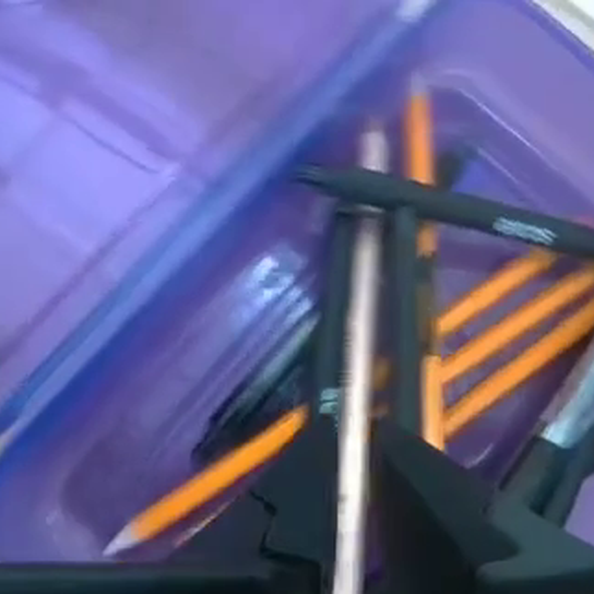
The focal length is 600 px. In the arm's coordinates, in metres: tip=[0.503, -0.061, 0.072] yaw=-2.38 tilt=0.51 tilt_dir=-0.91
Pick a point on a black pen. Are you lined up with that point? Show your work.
Black pen: at (364, 187)
Where the gripper would land: (317, 431)
Error right in the picture ≈ 0.010 m
Error up in the picture ≈ 0.069 m
Picture right, in the arm's axes = (cos(yaw), sin(yaw)) = (cos(-2.38), sin(-2.38)) = (-0.724, -0.690)
Picture up, in the arm's axes = (-sin(yaw), cos(yaw)) = (0.690, -0.724)
Move = error right × picture right + error up × picture up = 0.010 × (-0.724, -0.690) + 0.069 × (0.690, -0.724) = (0.040, -0.057) m
Target = tip + move = (0.503, -0.061) + (0.040, -0.057) = (0.543, -0.118) m
Distance to move = √(0.040² + (-0.057)²) = 0.070 m
Lined up (within 0.02 m)? 0.070 ≥ 0.02, so no
